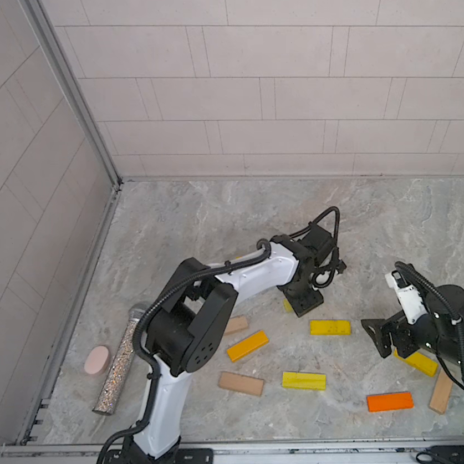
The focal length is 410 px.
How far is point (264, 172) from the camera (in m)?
1.25
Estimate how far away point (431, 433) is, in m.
0.79
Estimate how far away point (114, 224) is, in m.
1.12
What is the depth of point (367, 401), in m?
0.83
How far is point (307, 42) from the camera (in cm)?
94.6
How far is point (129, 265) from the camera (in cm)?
103.3
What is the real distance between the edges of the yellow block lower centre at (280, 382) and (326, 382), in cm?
9.5
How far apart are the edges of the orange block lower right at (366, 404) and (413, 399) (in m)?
0.10
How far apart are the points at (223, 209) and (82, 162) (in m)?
0.39
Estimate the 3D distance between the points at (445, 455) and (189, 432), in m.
0.49
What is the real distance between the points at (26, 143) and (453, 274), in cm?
103.5
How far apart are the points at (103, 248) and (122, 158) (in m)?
0.28
